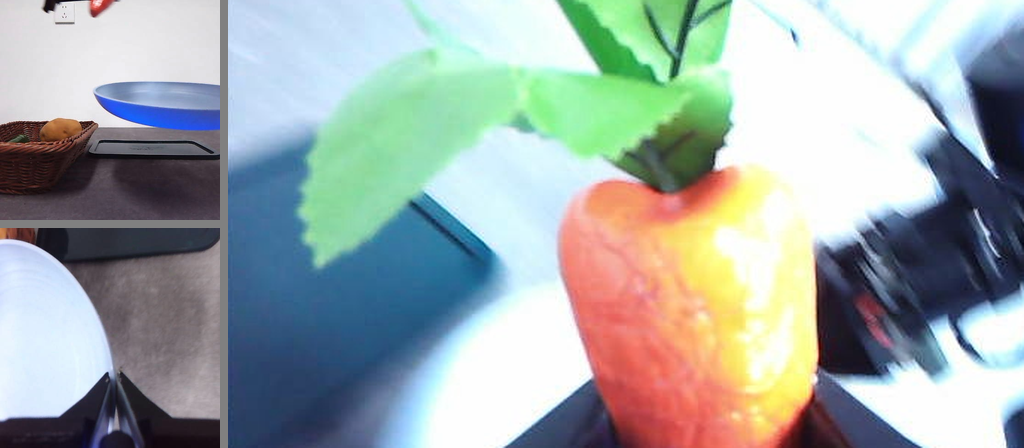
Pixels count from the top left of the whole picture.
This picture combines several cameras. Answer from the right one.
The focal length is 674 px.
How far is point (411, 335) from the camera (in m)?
0.392
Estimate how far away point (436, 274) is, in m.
0.429
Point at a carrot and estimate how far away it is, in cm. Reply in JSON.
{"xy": [699, 349], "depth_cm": 9.2}
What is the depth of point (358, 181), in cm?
8.7
